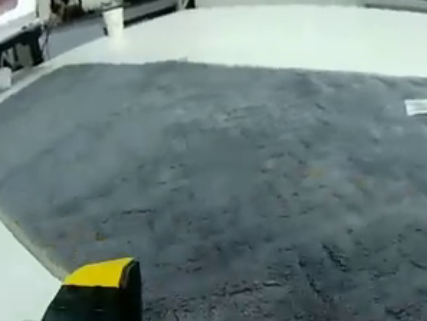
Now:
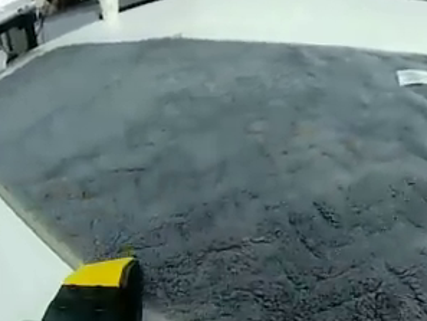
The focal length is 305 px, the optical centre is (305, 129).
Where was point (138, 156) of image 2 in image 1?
[150, 194]
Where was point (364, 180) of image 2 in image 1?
[370, 222]
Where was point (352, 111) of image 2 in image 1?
[359, 146]
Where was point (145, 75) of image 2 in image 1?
[153, 103]
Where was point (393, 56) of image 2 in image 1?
[401, 82]
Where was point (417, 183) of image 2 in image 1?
[424, 227]
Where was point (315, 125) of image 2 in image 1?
[323, 163]
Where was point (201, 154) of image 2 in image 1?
[212, 194]
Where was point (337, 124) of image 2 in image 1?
[344, 161]
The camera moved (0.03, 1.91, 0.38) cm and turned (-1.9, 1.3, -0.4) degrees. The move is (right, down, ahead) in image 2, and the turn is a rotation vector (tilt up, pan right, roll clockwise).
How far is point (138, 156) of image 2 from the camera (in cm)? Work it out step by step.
Same point in image 1: (150, 194)
Lens distortion: too large to triangulate
Depth by eye ≈ 17.7 cm
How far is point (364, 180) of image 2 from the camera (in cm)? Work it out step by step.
Same point in image 1: (370, 222)
Lens distortion: too large to triangulate
Depth by eye ≈ 15.9 cm
